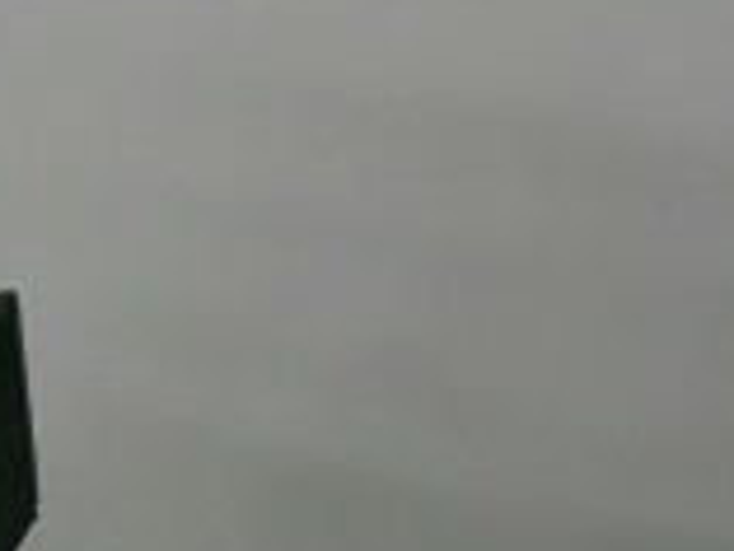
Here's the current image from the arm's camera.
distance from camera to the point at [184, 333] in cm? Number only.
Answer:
14.2
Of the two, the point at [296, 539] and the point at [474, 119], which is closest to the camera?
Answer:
point at [296, 539]
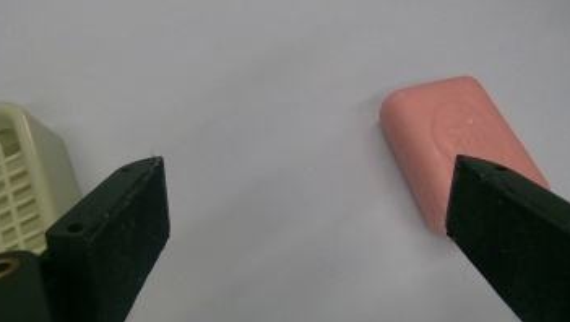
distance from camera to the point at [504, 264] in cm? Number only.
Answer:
7.9
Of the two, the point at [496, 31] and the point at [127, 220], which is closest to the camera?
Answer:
point at [127, 220]
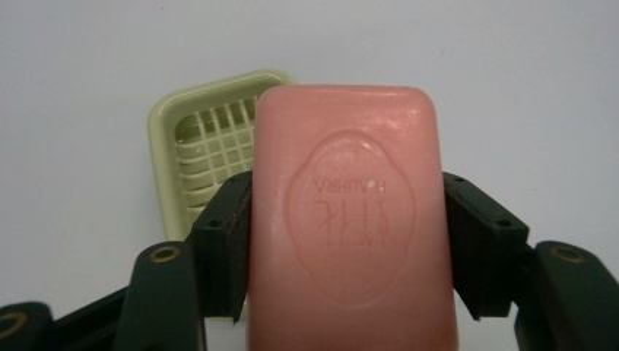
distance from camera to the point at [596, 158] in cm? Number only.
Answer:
20.1
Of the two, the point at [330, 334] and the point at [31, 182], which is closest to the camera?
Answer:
point at [330, 334]
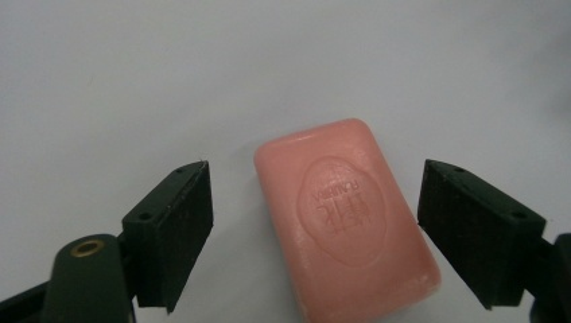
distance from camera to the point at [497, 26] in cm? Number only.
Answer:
18.0
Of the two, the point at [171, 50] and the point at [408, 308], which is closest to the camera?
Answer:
point at [408, 308]
